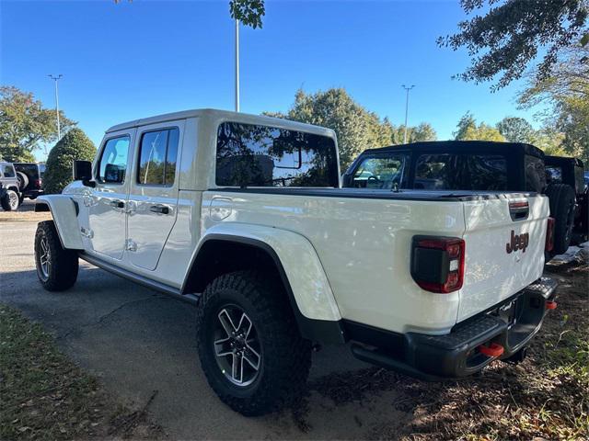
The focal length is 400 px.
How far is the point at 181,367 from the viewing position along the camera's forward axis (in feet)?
10.5

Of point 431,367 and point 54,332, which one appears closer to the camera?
point 431,367

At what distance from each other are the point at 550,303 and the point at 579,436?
81 centimetres

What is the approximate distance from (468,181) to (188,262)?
151 inches

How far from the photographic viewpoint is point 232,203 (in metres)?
2.64

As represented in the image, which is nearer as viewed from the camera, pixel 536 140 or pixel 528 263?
pixel 528 263

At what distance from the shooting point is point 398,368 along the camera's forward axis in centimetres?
191

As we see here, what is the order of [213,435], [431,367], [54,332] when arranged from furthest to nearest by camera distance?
[54,332], [213,435], [431,367]

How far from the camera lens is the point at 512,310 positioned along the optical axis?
2.49 metres

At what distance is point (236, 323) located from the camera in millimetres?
2631

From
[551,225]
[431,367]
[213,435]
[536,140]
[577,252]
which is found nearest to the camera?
[431,367]

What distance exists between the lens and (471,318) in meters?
2.07

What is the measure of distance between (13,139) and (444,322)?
51.1 meters

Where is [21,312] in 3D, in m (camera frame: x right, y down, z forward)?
(-2.90, 0.98, 4.21)

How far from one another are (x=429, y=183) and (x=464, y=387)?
3.14m

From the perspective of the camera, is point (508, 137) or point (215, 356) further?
point (508, 137)

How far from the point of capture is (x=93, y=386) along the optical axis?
2830 mm

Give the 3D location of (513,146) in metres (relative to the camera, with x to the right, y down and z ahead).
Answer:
(2.63, -0.89, 4.76)

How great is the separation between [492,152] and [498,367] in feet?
9.17

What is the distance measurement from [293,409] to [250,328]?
647 mm

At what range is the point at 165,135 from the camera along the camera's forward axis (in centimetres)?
332

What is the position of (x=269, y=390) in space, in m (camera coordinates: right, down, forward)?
(-0.15, 1.00, 2.33)

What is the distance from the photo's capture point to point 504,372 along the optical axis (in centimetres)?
310
